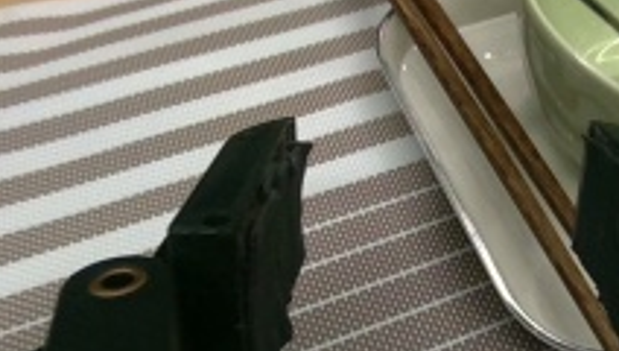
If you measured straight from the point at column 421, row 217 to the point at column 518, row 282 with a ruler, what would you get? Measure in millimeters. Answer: Approximately 37 millimeters.
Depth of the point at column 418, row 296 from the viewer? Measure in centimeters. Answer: Close to 18.9 centimeters.
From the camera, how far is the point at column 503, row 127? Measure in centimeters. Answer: That's 19.3 centimeters.
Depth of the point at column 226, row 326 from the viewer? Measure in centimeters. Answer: It's roughly 7.9 centimeters from the lens.
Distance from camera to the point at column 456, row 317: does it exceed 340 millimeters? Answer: no
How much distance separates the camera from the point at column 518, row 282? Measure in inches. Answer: Around 7.3 inches.
